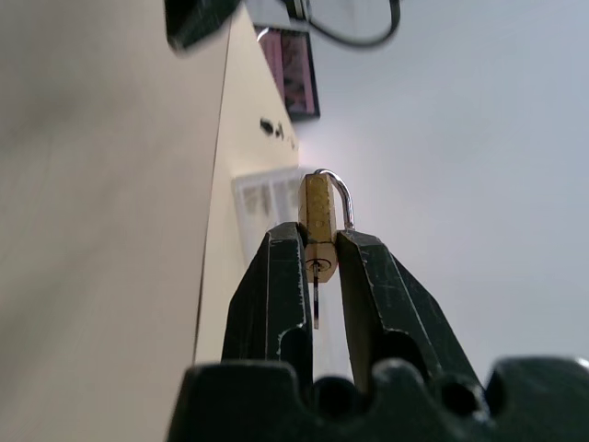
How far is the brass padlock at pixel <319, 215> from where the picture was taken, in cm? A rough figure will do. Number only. 10
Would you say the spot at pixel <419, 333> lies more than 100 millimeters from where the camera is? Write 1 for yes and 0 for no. 0
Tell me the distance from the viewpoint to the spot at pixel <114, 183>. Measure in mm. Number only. 241
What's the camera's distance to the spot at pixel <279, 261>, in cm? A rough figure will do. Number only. 8
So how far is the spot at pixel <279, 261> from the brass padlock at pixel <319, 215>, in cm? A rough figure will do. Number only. 3
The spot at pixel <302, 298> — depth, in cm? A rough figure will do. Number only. 7
